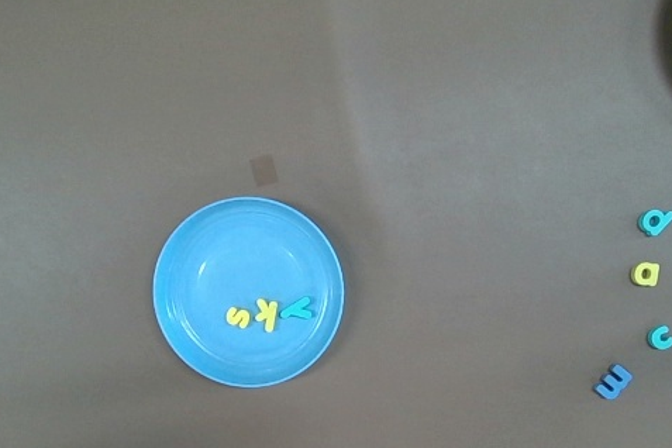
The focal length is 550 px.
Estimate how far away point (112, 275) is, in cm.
59.3
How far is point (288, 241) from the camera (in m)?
0.579
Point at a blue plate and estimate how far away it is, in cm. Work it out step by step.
Location: (238, 259)
Opposite edges: (152, 292), (344, 292)
Size in the image = 344 − 152 = 192 px
Real size ≈ 19.9 cm
Depth = focal length × real size / size in the image = 550 × 19.9 / 192 = 57.0 cm
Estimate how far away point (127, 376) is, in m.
0.604
